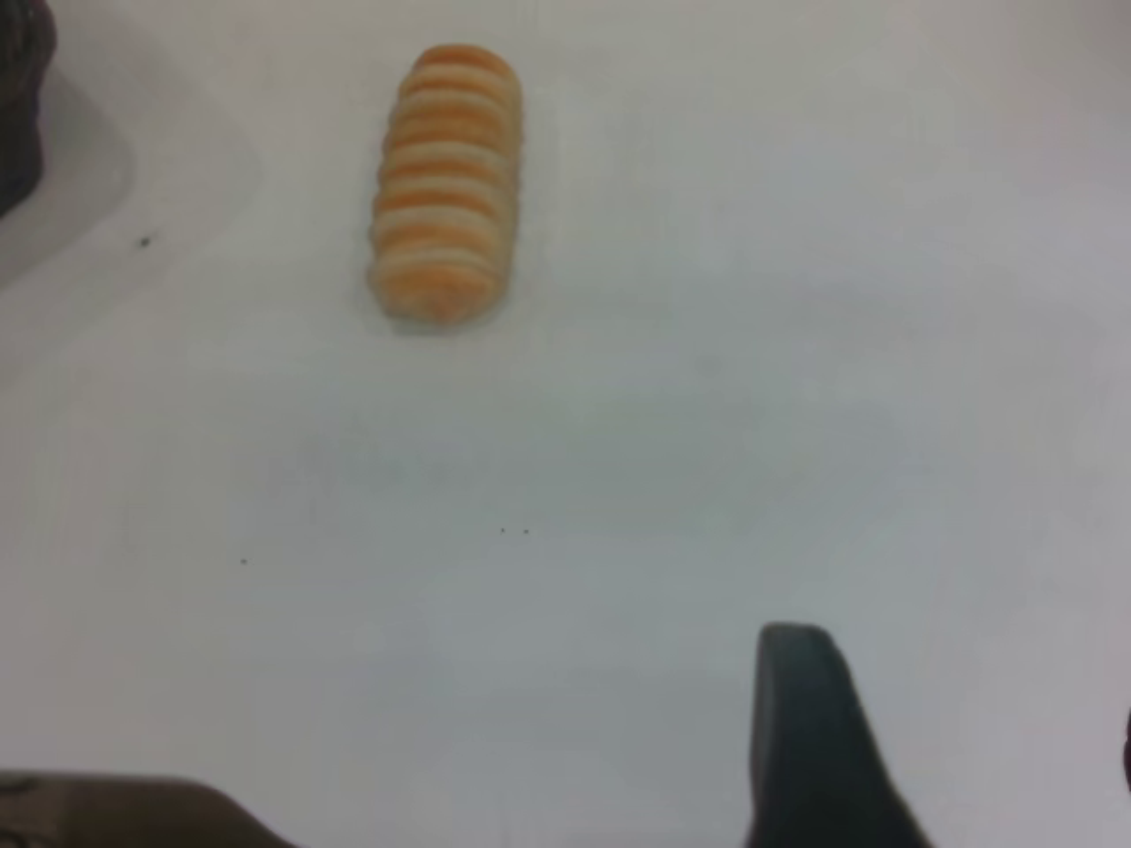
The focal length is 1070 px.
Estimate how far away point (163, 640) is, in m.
0.425
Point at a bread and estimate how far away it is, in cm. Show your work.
Pixel: (446, 207)
Edges: (378, 180), (516, 189)
Span in pixels = sqrt((516 - 378)**2 + (189 - 180)**2) = 138 px
Real span ~ 6.2 cm
Depth = focal length * real span / span in pixels = 1070 * 6.2 / 138 = 48.1 cm
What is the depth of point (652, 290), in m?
0.496
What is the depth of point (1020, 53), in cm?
55.7
